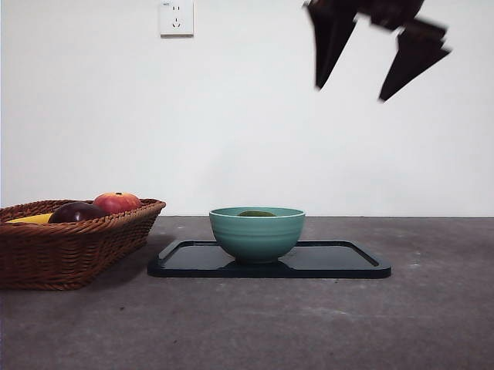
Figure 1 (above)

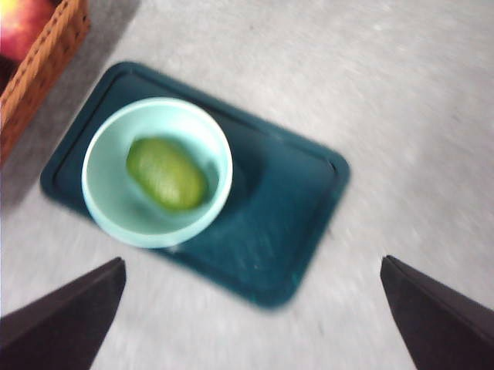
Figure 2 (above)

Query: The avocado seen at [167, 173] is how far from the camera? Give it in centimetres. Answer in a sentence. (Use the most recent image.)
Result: The scene depth at the avocado seen at [167, 173] is 28.1cm.
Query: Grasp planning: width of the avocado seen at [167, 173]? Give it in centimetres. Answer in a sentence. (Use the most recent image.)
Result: The span of the avocado seen at [167, 173] from edge to edge is 4.6cm.
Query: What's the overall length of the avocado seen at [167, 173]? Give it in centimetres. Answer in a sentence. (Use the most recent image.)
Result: The longest visible dimension of the avocado seen at [167, 173] is 7.9cm.
